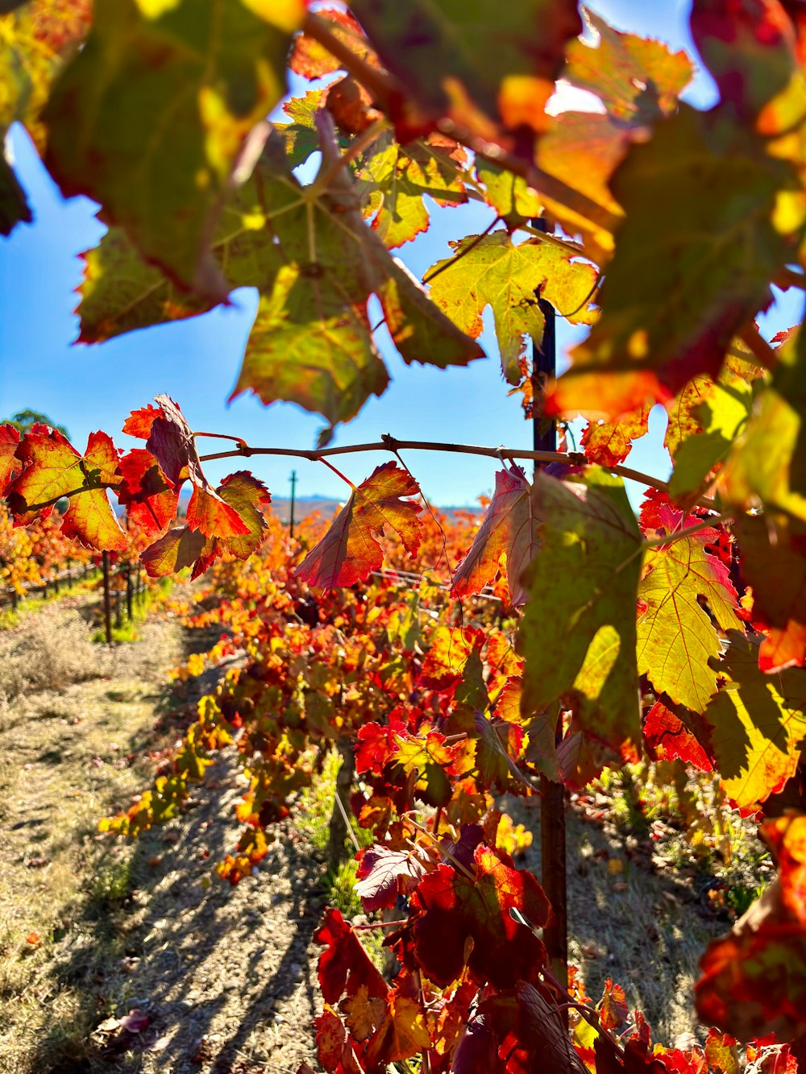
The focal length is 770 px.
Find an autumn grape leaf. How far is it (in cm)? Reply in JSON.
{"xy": [292, 296], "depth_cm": 28.0}
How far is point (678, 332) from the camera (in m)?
0.21
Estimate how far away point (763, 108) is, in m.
0.21
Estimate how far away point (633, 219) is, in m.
0.21
